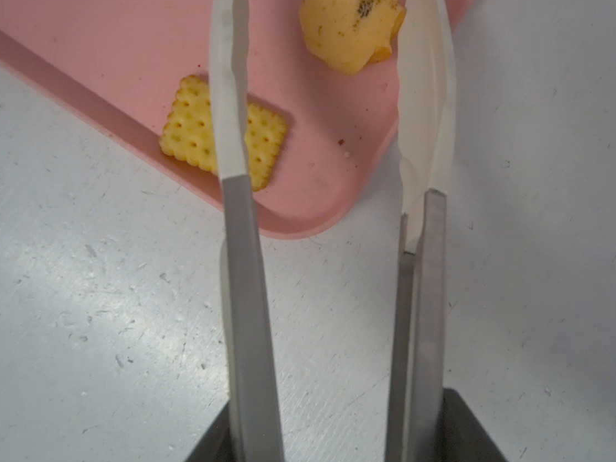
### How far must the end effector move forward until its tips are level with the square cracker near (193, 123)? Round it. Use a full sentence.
Depth-wise, along the approach, the square cracker near (193, 123) lies in front of the fingers by 9 centimetres.

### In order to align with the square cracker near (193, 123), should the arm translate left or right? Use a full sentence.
To grasp the square cracker near (193, 123), the jaws have to slide left.

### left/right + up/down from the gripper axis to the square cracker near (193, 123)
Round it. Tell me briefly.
Shift 5 centimetres to the left and 5 centimetres up.

